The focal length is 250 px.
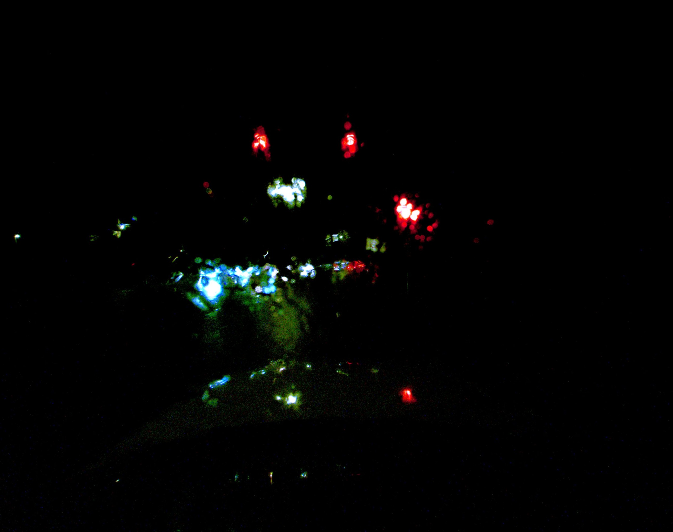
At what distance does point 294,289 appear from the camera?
16.4 meters

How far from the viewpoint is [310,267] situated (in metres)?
56.5

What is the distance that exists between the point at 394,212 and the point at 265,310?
595 cm

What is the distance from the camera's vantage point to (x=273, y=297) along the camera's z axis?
12456 mm

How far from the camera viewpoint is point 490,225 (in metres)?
5.14

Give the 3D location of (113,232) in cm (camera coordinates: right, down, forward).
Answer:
(-2399, -334, 2647)

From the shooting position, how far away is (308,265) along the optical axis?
56.4 m

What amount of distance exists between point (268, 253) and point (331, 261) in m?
51.4

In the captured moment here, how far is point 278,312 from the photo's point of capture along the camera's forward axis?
26.5ft

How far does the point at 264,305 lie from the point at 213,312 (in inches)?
69.8

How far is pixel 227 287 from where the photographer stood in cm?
1806

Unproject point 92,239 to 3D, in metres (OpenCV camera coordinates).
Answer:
(-25.18, -2.48, 25.49)

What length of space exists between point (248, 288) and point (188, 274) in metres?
21.5

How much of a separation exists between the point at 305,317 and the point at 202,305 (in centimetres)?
482

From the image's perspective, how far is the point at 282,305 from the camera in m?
9.72

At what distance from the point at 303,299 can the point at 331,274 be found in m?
59.9

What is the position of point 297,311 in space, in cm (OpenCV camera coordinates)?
(-145, 154, 845)

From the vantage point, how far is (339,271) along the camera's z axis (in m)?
70.9
